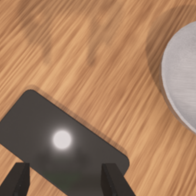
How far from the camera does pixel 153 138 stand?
0.21 meters

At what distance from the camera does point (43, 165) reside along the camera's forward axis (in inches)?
6.71

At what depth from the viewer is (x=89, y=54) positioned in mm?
222

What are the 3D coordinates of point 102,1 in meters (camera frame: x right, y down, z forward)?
(0.004, -0.140, 0.246)

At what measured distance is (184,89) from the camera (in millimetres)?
233

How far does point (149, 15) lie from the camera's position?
10.06 inches

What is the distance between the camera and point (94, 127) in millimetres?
200

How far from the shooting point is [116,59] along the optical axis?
0.23 meters

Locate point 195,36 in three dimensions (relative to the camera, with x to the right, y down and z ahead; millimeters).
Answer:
(118, -77, 233)

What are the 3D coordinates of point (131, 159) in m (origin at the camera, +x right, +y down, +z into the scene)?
(0.037, 0.072, 0.201)

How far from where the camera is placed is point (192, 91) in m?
0.23

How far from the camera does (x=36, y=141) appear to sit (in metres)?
0.17
